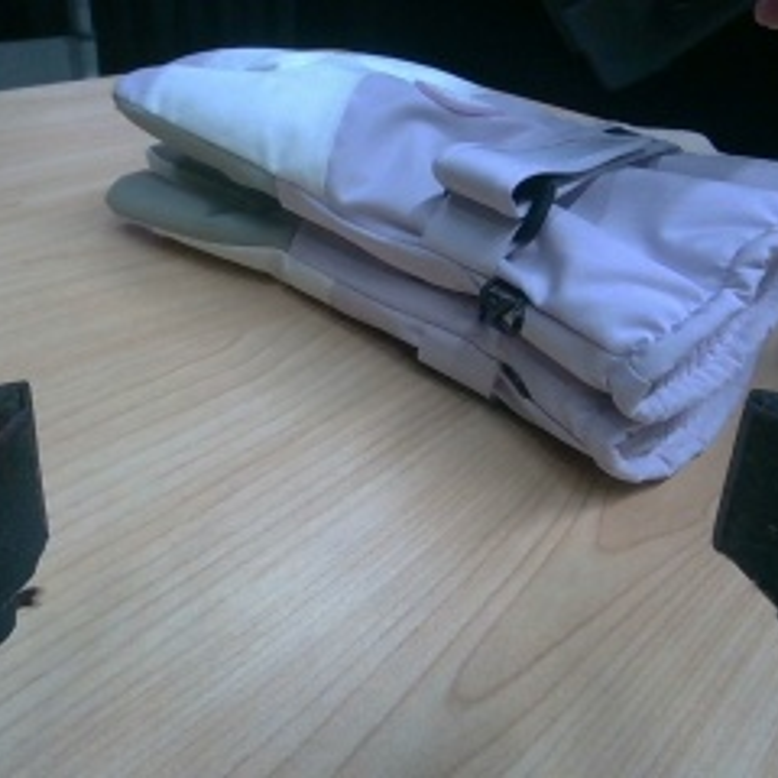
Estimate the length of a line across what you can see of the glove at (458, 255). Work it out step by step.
Actual size ≈ 22.8 cm
Endpoints: (145, 175), (767, 335)
Size in pixels = √((767 − 145)² + (335 − 175)²) = 642 px
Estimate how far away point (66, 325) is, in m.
0.240
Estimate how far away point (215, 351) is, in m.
0.232
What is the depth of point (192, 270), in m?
0.277
